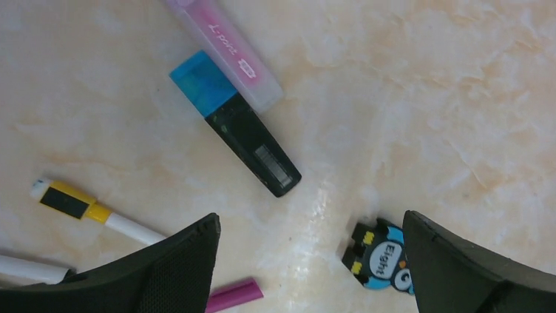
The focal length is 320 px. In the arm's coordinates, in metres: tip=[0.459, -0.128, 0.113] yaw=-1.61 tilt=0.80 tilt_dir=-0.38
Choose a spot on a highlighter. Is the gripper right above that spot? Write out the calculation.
Highlighter: at (219, 103)
Where the gripper would land: (276, 192)
Gap right in the picture ~ -0.036 m
Gap up in the picture ~ 0.059 m
Picture right, in the arm's axes = (cos(yaw), sin(yaw)) = (cos(-1.61), sin(-1.61)) = (-0.039, -0.999)
Picture up, in the arm's axes = (-sin(yaw), cos(yaw)) = (0.999, -0.039)
Move = gap right * picture right + gap up * picture up = -0.036 * (-0.039, -0.999) + 0.059 * (0.999, -0.039) = (0.060, 0.034) m
New position = tip + move = (0.459, -0.128) + (0.060, 0.034) = (0.519, -0.094) m
Length of the move = sqrt(0.060**2 + 0.034**2) = 0.069 m
Lined up (within 0.02 m)? 0.069 >= 0.02, so no
